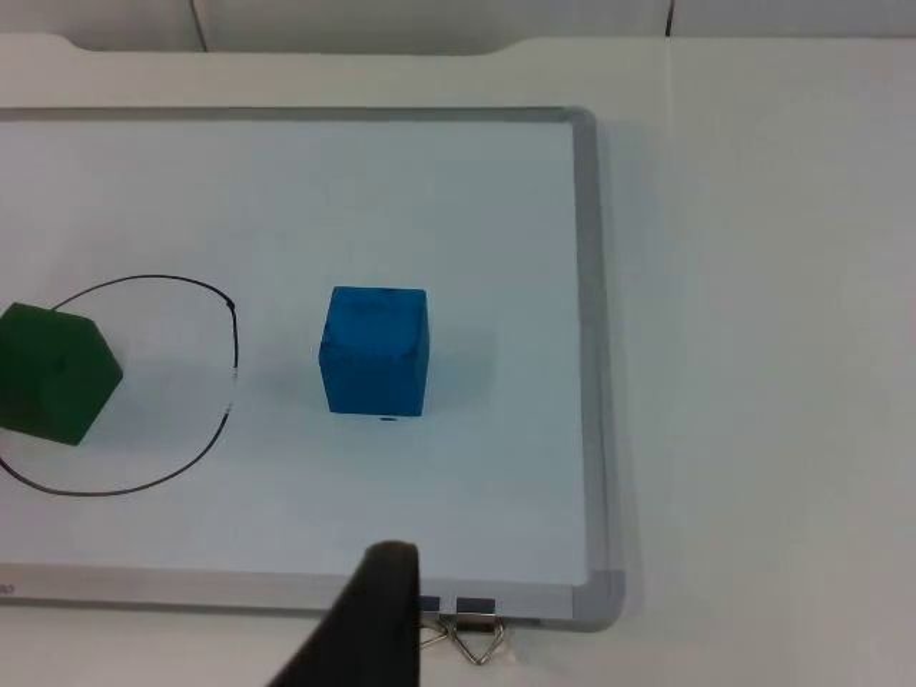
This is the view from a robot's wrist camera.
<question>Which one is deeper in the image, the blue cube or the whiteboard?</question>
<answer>the whiteboard</answer>
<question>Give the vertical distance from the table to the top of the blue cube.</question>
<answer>approximately 2.3 in</answer>
